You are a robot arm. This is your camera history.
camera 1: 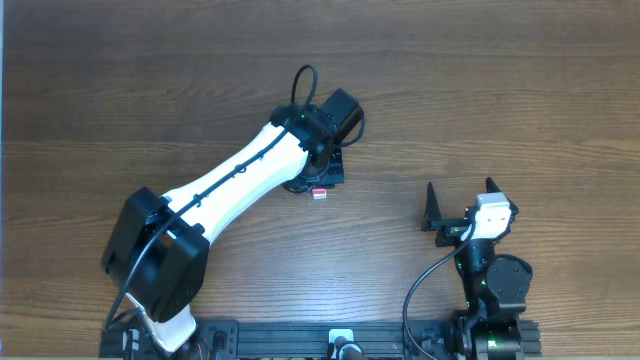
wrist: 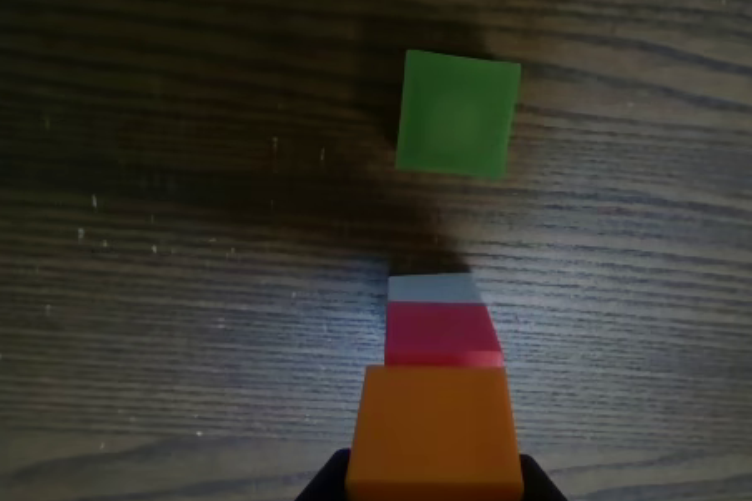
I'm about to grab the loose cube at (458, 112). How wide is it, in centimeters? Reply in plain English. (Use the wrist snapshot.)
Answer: The loose cube at (458, 112): about 2.5 cm.
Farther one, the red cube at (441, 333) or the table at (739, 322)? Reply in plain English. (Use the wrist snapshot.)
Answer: Probably the table.
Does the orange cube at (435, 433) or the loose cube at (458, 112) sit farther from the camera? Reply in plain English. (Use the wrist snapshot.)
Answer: Farther: the loose cube
